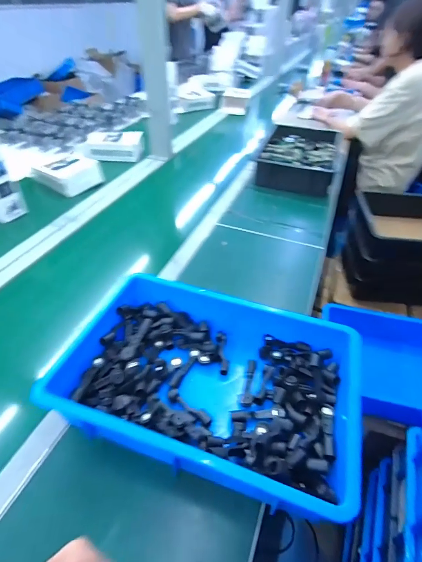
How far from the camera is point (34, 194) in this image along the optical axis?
3.359 feet

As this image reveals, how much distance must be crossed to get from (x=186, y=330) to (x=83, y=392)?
0.631ft

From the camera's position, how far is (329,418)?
0.453m

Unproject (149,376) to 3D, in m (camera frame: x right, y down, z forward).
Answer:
(-0.095, 0.149, 0.502)

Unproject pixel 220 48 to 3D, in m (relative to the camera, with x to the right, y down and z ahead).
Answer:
(0.058, -1.474, 2.054)

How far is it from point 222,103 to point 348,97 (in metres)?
0.686

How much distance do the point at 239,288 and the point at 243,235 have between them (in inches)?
5.64

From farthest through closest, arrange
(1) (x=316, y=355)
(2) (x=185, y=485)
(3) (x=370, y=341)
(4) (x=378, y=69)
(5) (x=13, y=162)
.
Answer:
(4) (x=378, y=69), (5) (x=13, y=162), (3) (x=370, y=341), (1) (x=316, y=355), (2) (x=185, y=485)

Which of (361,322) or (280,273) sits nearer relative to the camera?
(280,273)

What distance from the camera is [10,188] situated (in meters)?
0.917

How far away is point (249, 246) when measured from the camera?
2.877ft

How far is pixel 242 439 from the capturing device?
1.478 feet

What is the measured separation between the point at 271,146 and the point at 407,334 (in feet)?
2.580

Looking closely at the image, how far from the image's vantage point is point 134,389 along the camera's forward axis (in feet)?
1.608

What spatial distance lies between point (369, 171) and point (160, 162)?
0.992 meters

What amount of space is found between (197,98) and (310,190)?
110.5 centimetres

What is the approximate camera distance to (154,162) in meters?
1.240

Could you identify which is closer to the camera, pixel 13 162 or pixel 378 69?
pixel 13 162

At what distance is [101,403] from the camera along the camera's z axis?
45.5 cm

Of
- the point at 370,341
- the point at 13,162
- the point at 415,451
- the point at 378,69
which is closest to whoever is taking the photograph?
the point at 415,451

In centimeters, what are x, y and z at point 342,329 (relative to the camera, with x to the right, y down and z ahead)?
(21.0, 7.7, 51.8)

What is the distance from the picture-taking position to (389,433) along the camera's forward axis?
73.2 cm

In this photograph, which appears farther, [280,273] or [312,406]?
[280,273]
